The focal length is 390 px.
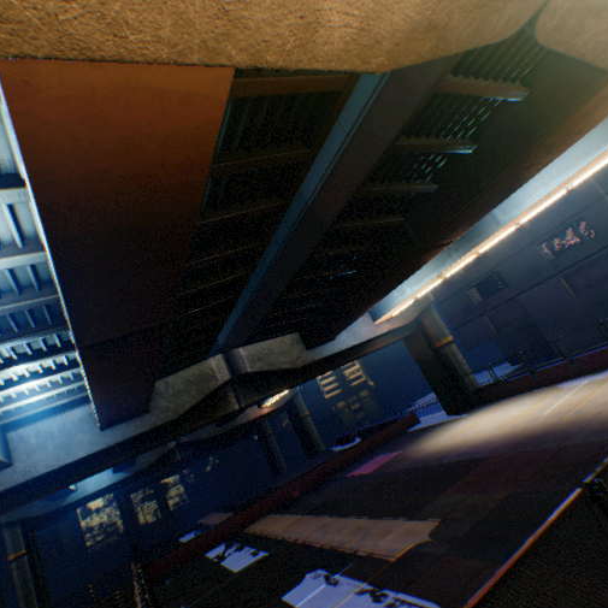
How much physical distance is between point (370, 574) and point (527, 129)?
483 inches

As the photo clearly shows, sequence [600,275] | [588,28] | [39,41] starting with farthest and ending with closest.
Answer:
[600,275] > [588,28] > [39,41]

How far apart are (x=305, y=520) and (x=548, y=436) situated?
37.0 feet

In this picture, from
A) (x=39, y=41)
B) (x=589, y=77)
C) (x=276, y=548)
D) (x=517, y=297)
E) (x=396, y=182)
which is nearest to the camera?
(x=39, y=41)

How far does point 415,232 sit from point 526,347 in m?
31.2

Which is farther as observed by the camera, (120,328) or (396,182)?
(396,182)

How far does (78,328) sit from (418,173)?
1049 centimetres

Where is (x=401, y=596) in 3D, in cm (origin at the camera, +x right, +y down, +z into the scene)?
(210, 636, 859)

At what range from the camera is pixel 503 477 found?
1241 cm

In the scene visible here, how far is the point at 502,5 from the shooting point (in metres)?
4.51

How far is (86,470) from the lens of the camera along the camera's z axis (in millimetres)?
17011

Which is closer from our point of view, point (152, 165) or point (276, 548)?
point (152, 165)

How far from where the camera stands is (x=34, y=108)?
334 centimetres

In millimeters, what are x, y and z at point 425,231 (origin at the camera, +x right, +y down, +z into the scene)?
(4209, -2528, 13608)

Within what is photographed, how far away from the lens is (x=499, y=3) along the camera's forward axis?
438 centimetres

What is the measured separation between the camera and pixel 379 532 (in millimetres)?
12747

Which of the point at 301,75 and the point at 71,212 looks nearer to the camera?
the point at 71,212

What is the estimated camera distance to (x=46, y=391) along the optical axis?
13.5 m

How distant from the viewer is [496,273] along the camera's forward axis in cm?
3528

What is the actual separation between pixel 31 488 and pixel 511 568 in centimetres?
1898

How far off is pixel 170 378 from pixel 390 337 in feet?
50.0

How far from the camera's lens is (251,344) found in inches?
838

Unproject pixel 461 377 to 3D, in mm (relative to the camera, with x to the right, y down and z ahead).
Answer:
(10708, 4994, 26924)
